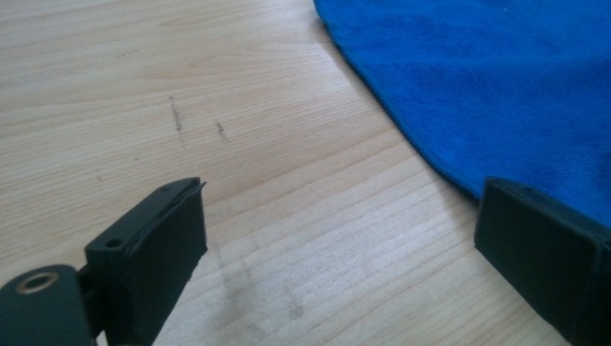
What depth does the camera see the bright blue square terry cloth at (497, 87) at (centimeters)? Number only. 19.7
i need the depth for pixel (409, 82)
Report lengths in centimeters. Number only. 19.6
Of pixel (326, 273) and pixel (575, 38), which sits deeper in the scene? pixel (575, 38)
